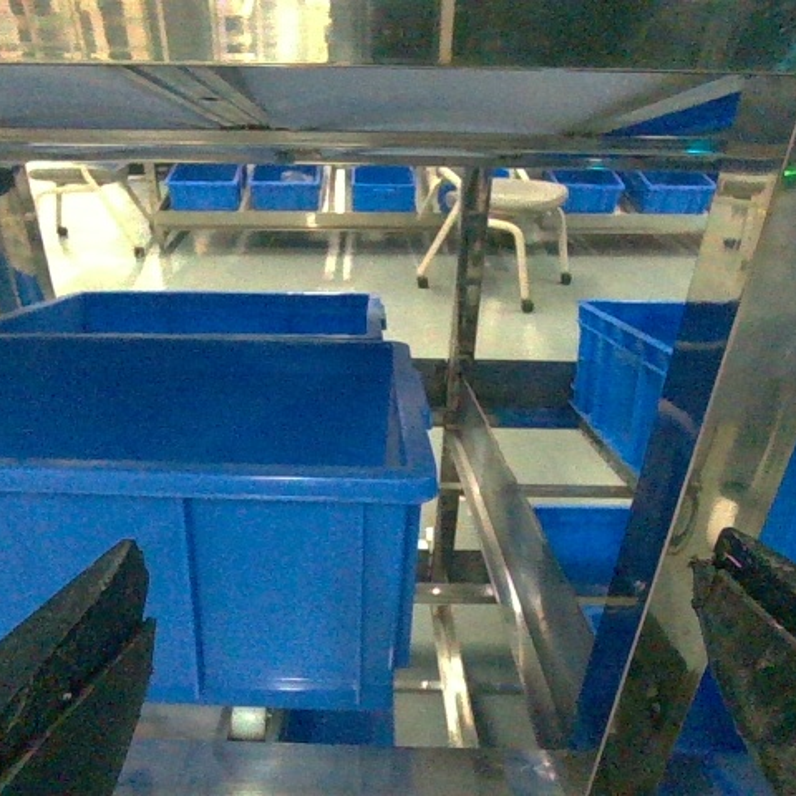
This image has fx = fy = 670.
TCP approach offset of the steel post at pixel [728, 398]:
13.6 cm
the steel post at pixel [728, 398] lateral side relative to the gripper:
right
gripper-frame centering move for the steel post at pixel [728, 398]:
right by 12.2 cm, down by 4.9 cm
